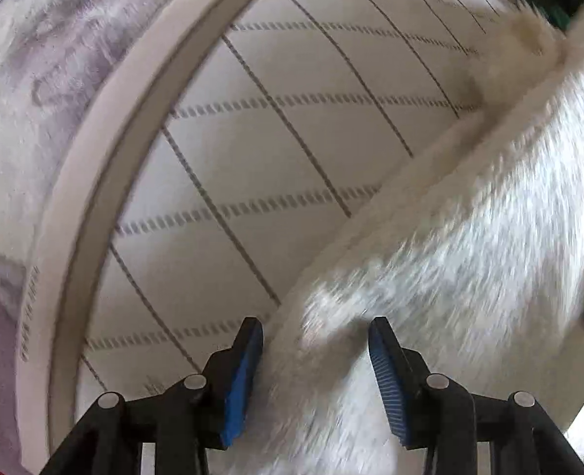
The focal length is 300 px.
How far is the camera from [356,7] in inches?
6.40

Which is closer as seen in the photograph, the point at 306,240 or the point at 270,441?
the point at 270,441

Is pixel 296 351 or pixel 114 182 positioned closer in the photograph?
pixel 296 351

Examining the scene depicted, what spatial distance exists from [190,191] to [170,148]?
26 mm

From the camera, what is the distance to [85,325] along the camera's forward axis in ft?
0.436

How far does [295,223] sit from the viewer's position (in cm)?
14.9

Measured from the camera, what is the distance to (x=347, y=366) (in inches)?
4.56

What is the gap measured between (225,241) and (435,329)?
11.0 cm

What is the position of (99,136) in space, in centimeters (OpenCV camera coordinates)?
(-11.2, -5.8, 14.0)

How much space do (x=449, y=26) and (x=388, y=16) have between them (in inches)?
2.51

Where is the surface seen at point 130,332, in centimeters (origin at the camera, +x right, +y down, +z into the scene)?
(-8.6, 4.9, 13.5)

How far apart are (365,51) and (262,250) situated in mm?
140

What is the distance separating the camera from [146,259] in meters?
0.137

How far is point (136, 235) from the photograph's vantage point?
13.6cm

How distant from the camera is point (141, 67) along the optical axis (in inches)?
5.66

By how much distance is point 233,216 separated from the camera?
0.473 feet
